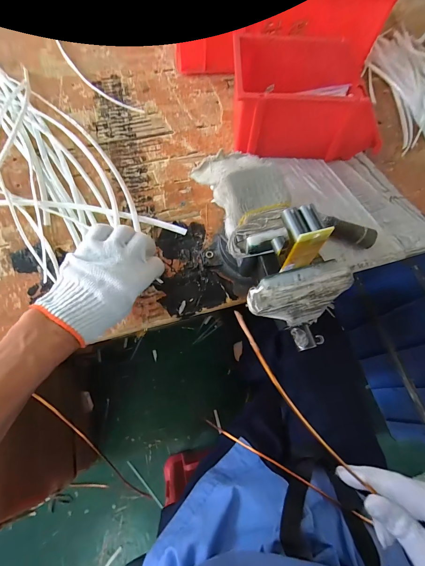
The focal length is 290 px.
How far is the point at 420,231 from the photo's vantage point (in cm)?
47.9

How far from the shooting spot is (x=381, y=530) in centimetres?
30.3

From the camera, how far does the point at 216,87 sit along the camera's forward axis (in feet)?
1.95

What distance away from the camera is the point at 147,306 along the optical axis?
40.3cm

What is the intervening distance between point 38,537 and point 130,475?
30.8 cm

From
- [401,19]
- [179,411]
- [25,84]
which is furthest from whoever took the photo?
[179,411]

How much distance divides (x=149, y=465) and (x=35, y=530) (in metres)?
0.37

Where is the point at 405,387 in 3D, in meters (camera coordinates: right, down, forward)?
(0.615, 0.333, 0.933)

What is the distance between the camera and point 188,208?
1.544 ft

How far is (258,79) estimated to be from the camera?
0.54m

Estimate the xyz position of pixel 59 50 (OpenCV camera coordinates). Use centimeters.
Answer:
(-31.7, -48.3, 60.6)

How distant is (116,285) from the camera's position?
0.32 meters

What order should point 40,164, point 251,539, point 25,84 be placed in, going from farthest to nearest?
point 25,84, point 40,164, point 251,539

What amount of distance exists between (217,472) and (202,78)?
0.74 metres

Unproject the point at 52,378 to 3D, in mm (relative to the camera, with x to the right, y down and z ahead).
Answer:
(-441, 264, 806)

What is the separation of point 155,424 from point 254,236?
0.97m

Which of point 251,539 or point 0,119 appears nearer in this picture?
point 251,539

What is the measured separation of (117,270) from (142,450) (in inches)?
36.01

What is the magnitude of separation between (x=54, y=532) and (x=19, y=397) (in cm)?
98.2

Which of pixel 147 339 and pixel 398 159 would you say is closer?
pixel 398 159

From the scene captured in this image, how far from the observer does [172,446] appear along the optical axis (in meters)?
1.02

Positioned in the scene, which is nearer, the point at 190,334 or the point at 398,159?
the point at 398,159

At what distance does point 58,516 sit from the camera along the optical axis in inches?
36.40
